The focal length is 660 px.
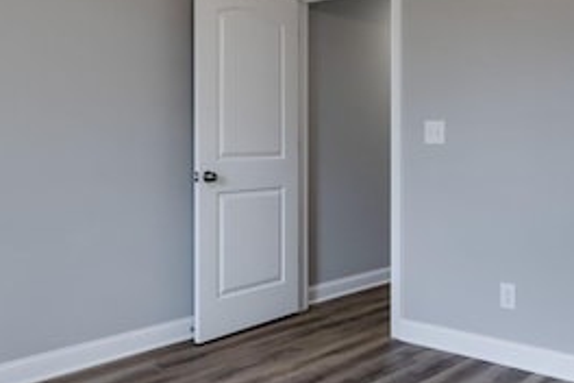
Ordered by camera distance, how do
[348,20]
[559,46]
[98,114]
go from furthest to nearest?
1. [348,20]
2. [98,114]
3. [559,46]

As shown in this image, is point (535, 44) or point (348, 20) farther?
point (348, 20)

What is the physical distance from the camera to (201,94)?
3583 millimetres

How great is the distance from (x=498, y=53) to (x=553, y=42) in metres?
0.28

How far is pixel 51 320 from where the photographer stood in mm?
3299

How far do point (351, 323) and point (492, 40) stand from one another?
186cm

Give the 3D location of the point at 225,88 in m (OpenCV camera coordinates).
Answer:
(-0.32, -0.58, 3.68)

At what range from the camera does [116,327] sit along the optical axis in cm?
352

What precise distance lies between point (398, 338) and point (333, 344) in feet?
1.18

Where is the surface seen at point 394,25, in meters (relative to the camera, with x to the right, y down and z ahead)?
(0.60, -0.92, 3.50)

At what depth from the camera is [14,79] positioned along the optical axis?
3.10m

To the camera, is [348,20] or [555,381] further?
[348,20]

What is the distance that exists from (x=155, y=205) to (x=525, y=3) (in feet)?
7.08

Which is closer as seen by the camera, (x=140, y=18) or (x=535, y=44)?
(x=535, y=44)

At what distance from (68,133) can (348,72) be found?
2081 mm

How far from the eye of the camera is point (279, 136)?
13.1ft

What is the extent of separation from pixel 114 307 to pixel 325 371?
1114mm

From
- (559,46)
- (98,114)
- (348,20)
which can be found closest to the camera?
(559,46)

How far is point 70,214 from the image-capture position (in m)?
3.32

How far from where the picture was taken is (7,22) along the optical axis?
3.06 meters

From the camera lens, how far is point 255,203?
3885 mm

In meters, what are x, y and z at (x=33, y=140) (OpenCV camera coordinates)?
(-1.13, -0.25, 3.17)

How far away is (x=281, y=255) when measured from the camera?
4.04 meters
